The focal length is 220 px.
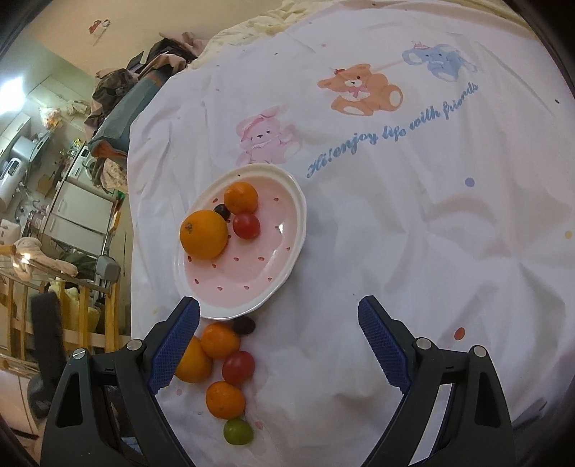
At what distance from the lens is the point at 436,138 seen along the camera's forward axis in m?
0.175

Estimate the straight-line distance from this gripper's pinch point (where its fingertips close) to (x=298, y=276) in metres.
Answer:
0.086

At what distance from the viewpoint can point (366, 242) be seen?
7.32 inches

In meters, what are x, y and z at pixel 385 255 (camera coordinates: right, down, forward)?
(0.090, 0.014, 0.171)

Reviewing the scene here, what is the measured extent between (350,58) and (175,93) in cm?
52.8

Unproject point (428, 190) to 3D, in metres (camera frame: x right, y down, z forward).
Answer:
(0.141, -0.045, 0.171)

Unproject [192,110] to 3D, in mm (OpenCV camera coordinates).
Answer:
(-229, -340, 482)

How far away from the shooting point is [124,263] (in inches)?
60.14

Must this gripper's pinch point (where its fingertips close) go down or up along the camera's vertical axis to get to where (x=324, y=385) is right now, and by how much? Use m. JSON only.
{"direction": "down", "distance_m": 0.084}

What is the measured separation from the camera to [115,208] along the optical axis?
2.072 m

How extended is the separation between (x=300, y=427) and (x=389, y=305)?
0.430 ft

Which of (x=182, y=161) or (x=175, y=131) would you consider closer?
(x=182, y=161)

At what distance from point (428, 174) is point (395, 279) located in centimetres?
11.0

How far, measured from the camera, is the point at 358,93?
0.804ft

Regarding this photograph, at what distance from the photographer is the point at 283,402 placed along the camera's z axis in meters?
0.162

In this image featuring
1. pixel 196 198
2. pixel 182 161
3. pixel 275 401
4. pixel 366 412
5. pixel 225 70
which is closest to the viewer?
pixel 366 412

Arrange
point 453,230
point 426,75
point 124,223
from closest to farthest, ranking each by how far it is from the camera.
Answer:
point 453,230
point 426,75
point 124,223

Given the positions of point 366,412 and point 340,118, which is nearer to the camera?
point 366,412

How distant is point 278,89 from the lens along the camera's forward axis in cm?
33.7

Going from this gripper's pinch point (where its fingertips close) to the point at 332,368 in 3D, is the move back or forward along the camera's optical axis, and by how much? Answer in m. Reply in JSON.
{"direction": "forward", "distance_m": 0.028}

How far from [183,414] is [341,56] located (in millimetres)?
602

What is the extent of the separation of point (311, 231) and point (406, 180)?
111 millimetres

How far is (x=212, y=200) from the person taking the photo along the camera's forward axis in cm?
30.9

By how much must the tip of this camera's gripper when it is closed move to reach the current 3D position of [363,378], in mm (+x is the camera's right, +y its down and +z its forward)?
(63, 69, 7)

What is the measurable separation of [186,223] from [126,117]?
501mm

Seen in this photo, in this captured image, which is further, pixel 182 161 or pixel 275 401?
pixel 182 161

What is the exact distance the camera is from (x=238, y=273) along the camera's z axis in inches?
10.10
